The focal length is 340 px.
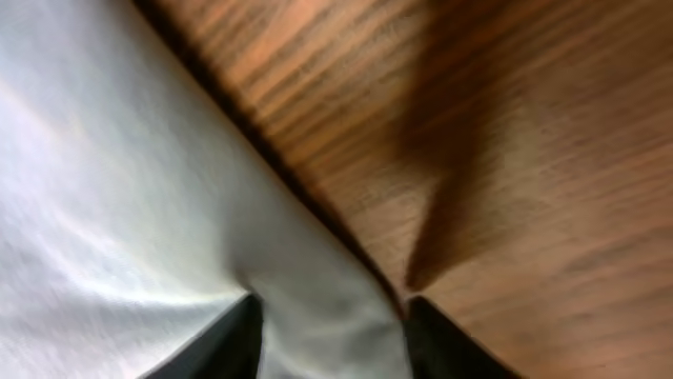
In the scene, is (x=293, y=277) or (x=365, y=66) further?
(x=293, y=277)

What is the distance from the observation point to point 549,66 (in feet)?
0.21

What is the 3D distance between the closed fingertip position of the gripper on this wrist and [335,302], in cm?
0.4

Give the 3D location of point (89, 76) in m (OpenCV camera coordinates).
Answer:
(-0.053, -0.024, 0.074)

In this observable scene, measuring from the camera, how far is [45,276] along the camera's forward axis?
0.364 ft

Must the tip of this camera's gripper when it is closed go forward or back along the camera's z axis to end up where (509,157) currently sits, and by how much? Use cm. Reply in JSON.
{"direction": "back", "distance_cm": 2.0}

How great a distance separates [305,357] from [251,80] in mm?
85

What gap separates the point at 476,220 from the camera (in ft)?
0.28

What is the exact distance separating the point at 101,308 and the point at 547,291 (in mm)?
140

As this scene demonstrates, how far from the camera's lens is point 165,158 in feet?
0.27

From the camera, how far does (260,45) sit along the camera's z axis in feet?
0.24

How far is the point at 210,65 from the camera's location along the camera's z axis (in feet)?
0.26

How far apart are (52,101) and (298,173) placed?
2.33 inches

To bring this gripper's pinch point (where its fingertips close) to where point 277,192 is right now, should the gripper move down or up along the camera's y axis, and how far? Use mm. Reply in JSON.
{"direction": "up", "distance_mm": 34}

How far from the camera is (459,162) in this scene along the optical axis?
0.257 ft

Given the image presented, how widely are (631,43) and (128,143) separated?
0.10 meters

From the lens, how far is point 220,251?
92 millimetres

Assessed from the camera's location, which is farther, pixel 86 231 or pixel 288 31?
pixel 86 231

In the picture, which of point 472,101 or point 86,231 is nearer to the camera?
point 472,101

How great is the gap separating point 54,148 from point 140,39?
1.53 inches

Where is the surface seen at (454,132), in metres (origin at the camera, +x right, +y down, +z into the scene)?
(0.027, -0.012, 0.075)

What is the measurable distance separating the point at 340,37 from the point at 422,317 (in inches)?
2.54

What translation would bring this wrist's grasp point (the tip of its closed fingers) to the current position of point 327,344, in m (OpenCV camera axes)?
(-0.002, 0.014, 0.010)

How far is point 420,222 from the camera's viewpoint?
8.9 centimetres

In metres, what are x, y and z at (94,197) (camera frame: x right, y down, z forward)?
(-0.064, 0.003, 0.091)
